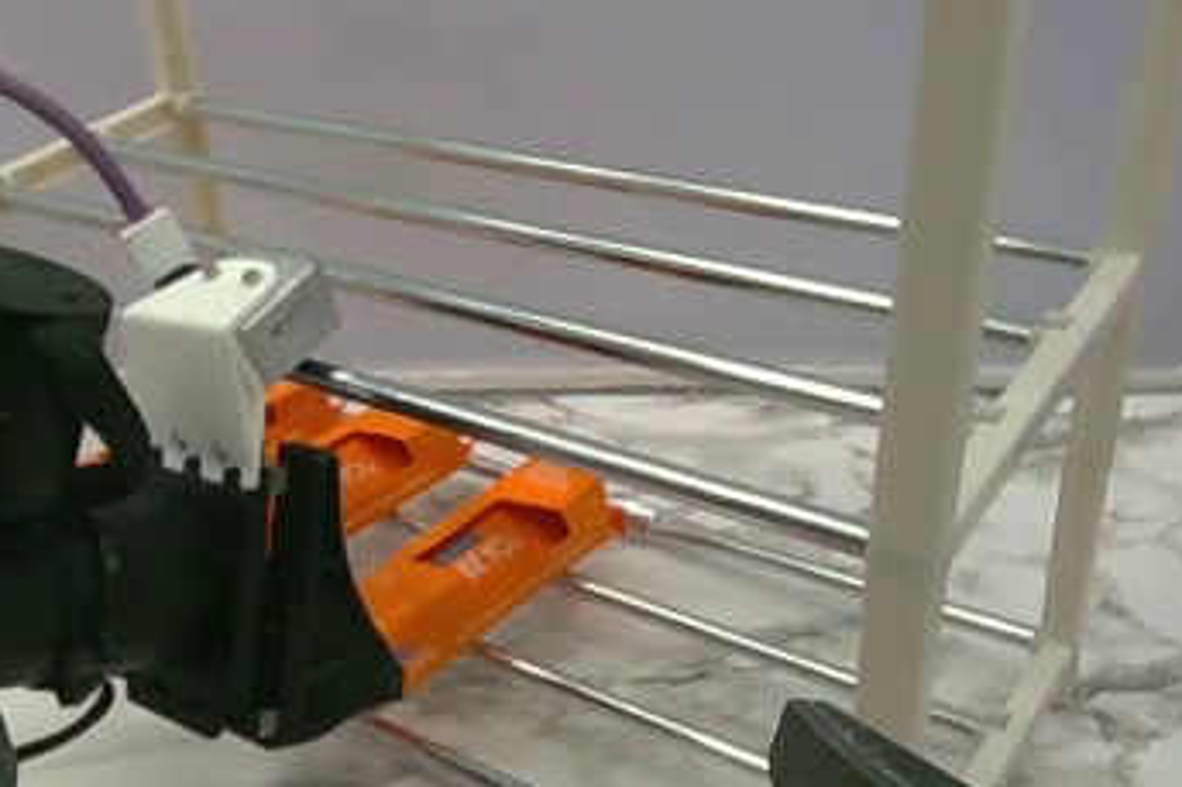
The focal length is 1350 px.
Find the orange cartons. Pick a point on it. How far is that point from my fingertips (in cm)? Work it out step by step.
Where the fingertips would meet: at (383, 736), depth ≈ 14.9 cm
Orange cartons: at (482, 561), depth ≈ 56.1 cm
Ahead = object depth − fingertip depth = 56.1 − 14.9 = 41.2 cm
Right of the fingertips ≈ 2.4 cm
Down from the fingertips ≈ -1.8 cm
Distance = √(ahead² + right² + down²) = √(41.2² + 2.4² + (-1.8)²) = 41.3 cm
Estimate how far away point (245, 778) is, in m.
0.56
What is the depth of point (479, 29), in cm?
69.5
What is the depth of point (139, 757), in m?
0.58
